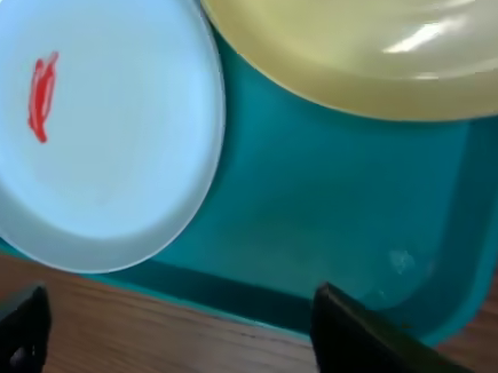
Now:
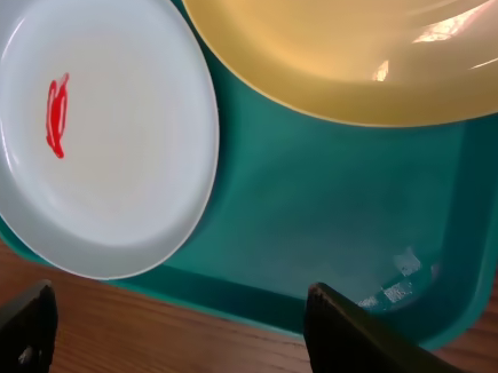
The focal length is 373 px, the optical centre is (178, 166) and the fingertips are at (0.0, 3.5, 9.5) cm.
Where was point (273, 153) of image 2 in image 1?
[274, 145]
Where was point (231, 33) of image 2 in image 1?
[242, 15]
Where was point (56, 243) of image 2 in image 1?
[34, 234]
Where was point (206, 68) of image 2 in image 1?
[213, 50]
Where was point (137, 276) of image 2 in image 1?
[124, 270]
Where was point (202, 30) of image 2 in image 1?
[212, 8]
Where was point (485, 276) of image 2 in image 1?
[483, 275]
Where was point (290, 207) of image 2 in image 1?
[288, 201]
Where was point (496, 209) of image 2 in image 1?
[497, 210]
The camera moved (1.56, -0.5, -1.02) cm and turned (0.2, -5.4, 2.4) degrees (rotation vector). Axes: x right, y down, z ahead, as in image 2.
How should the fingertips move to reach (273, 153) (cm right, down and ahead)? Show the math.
Match in image 1: (274, 145)
Lens distortion: small
Without the rotation = (274, 145) rotated by (-0.2, 5.4, -2.4) degrees = (312, 141)
Disparity in x = 312 - 273 = 39 px
Pixels from centre = 312 - 178 = 134 px
Depth = (focal length * move right - pixels from centre * move ahead) / disparity = (373 * 1.56 - 134 * (-1.02)) / 39 = (581.88 - (-136.68)) / 39 = 718.56 / 39 = 18.4 cm
Right of the camera = (x - centre x) * depth / focal length = (273 - 178) * 18.4 / 373 = 4.7 cm
Down from the camera = (y - centre y) * depth / focal length = (153 - 166) * 18.4 / 373 = -0.6 cm
Offset = (right, down, depth) - fingertips = (4.7, -0.6, 18.4) - (0.0, 3.5, 9.5) = (4.7, -4.1, 8.9) cm
Between the fingers? no
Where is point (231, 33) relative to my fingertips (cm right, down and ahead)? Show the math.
Match in image 1: (242, 15)
Lens distortion: small
Without the rotation = (242, 15) rotated by (-0.2, 5.4, -2.4) degrees = (272, 10)
Disparity in x = 272 - 231 = 41 px
Pixels from centre = 272 - 178 = 94 px
Depth = (focal length * move right - pixels from centre * move ahead) / disparity = (373 * 1.56 - 94 * (-1.02)) / 41 = (581.88 - (-95.88)) / 41 = 677.76 / 41 = 16.5 cm
Right of the camera = (x - centre x) * depth / focal length = (231 - 178) * 16.5 / 373 = 2.3 cm
Down from the camera = (y - centre y) * depth / focal length = (33 - 166) * 16.5 / 373 = -5.9 cm
Offset = (right, down, depth) - fingertips = (2.3, -5.9, 16.5) - (0.0, 3.5, 9.5) = (2.3, -9.4, 7.0) cm
Between the fingers? no
